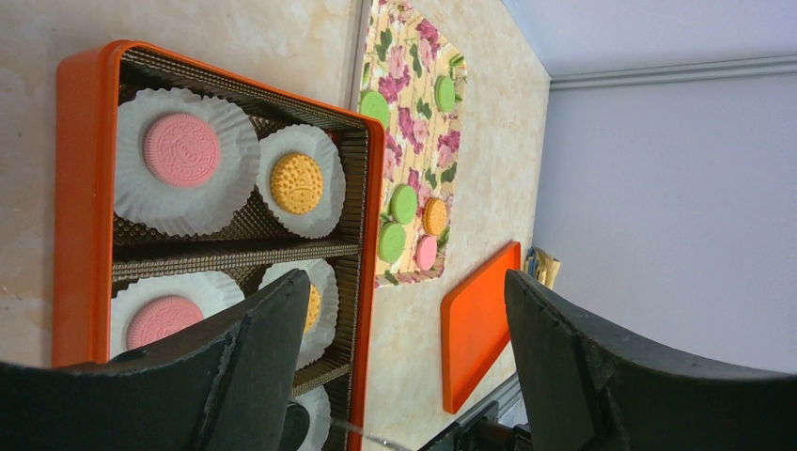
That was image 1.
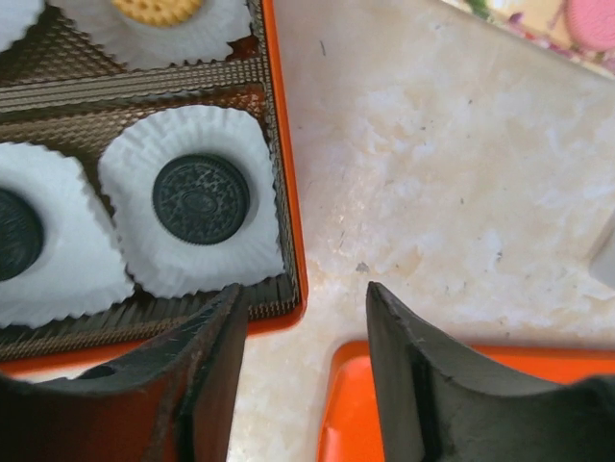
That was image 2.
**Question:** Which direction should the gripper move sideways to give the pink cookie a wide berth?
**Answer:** left

